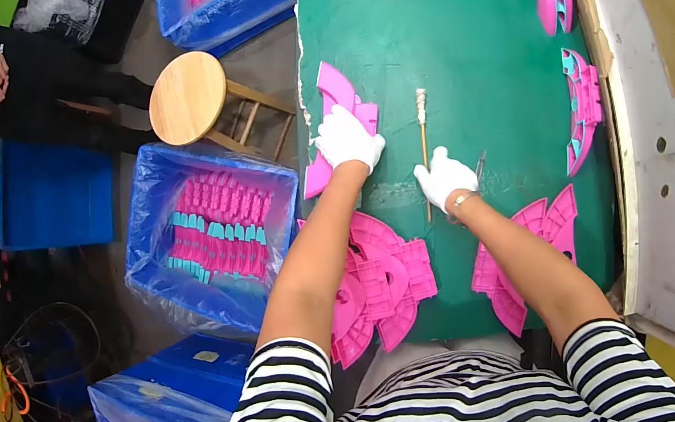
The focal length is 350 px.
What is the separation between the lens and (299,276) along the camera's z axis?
1.239 feet

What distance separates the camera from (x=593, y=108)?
44.1cm

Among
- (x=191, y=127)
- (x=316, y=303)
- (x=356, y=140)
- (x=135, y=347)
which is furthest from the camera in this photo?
(x=135, y=347)

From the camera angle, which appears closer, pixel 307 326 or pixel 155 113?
pixel 307 326

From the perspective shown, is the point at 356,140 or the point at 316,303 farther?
the point at 356,140

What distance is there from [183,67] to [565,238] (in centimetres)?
107.8

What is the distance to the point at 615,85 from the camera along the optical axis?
0.382 meters

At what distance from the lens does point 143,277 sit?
4.044ft

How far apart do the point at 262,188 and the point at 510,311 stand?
1079 mm

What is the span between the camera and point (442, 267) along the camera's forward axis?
595 millimetres

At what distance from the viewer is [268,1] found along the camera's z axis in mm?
1222

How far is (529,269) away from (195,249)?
4.601 feet

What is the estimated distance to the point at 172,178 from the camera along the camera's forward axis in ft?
4.342

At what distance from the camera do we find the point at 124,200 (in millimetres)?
1704

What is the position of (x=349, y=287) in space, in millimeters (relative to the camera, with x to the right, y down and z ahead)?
(19, 125, 571)

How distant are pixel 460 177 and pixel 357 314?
0.278m

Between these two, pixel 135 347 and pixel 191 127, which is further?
pixel 135 347

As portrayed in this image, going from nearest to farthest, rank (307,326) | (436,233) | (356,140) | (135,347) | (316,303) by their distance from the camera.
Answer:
(307,326) < (316,303) < (356,140) < (436,233) < (135,347)

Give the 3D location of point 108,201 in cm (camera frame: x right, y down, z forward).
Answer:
(-127.5, -2.8, 165.8)

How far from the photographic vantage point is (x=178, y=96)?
0.940 meters

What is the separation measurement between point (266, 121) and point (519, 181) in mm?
1180

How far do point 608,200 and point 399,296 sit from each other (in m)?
0.451

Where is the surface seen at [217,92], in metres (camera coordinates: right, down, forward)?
(-0.343, -0.321, 0.905)
